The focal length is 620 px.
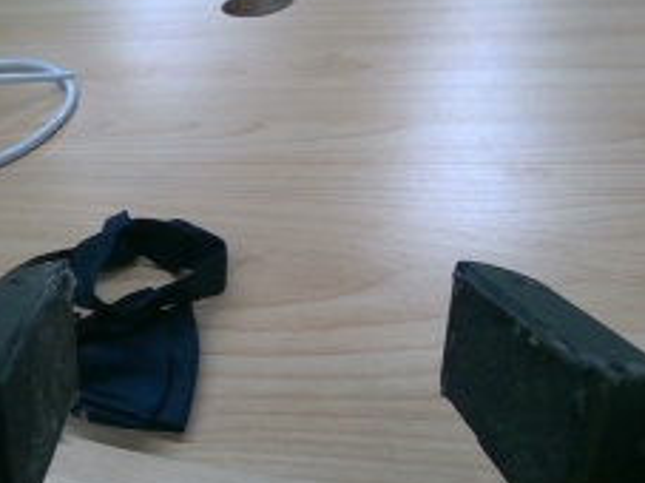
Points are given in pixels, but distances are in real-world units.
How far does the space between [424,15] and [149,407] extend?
1.001 ft

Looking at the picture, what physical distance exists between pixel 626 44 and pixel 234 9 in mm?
230

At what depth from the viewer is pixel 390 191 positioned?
258mm

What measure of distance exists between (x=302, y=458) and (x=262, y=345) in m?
0.042

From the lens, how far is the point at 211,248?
0.211 m

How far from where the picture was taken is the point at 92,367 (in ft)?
0.582

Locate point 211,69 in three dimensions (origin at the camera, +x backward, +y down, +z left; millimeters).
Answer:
(-351, -98, 63)

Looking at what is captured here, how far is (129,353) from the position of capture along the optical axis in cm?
18.0

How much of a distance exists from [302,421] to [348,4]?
31.2 cm

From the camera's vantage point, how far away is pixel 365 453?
17.0cm

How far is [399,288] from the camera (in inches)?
8.53

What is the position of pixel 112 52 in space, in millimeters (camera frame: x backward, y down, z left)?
(-379, -120, 132)

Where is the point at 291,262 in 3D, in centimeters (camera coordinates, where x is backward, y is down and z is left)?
(-22.8, 0.8, 1.2)

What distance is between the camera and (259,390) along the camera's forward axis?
18.5 centimetres

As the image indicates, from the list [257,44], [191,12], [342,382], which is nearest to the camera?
[342,382]

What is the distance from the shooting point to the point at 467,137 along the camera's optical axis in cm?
28.6

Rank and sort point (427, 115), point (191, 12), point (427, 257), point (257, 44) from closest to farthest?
point (427, 257)
point (427, 115)
point (257, 44)
point (191, 12)

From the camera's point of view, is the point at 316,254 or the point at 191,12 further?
the point at 191,12

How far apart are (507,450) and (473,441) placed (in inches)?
3.51

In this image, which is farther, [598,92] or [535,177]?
[598,92]

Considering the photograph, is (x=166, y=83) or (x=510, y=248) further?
(x=166, y=83)

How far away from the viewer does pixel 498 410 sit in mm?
90

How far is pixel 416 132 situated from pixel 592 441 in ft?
0.748
